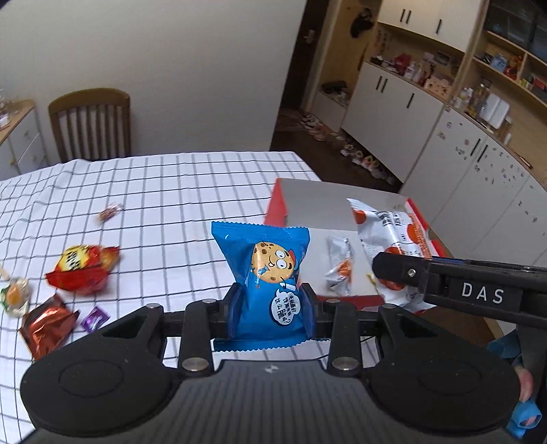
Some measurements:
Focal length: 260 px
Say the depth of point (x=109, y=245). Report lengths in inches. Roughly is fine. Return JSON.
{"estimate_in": 14}
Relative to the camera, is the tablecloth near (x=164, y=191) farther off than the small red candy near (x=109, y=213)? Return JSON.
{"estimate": true}
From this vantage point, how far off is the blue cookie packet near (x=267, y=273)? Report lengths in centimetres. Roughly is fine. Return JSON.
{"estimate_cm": 12}
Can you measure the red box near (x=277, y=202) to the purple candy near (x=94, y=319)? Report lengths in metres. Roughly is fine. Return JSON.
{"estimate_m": 0.32}
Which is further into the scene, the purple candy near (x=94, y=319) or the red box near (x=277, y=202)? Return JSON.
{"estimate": "red box"}
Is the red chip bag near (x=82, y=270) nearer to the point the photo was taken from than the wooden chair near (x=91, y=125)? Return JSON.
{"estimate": true}
